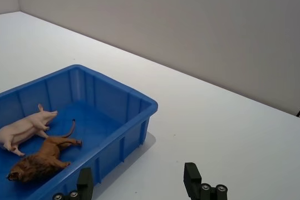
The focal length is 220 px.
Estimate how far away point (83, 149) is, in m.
0.324
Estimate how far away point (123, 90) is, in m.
0.337
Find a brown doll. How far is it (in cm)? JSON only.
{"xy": [41, 160], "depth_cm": 26.7}
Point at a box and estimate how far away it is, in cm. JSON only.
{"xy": [122, 135], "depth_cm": 26.3}
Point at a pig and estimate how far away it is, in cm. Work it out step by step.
Location: (23, 130)
Opposite edges: (3, 148), (52, 111)
Span in pixels = sqrt((52 - 3)^2 + (148 - 111)^2) = 61 px
Physical span: about 8.7 cm
Depth = focal length * physical span / span in pixels = 220 * 8.7 / 61 = 31.4 cm
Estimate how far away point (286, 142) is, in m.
0.380
